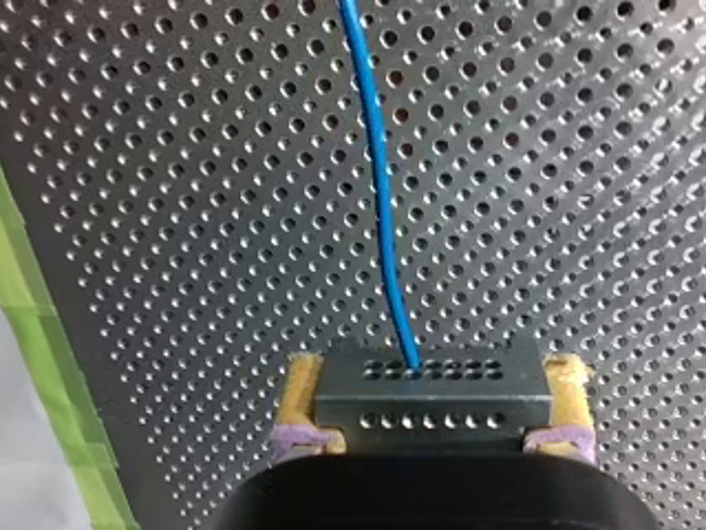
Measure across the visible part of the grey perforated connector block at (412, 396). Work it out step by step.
Physical span ~ 3.9 cm
Opposite edges: (316, 396), (550, 396)
Apparent span = 550 - 316 = 234 px
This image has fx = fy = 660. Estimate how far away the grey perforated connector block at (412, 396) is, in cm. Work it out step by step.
Depth = focal length * physical span / apparent span = 660 * 3.9 / 234 = 11.0 cm
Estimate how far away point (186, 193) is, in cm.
40.6
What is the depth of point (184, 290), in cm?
44.4
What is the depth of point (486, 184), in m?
0.385
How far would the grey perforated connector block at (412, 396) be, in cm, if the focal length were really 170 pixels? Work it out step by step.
Depth = focal length * physical span / apparent span = 170 * 3.9 / 234 = 2.8 cm
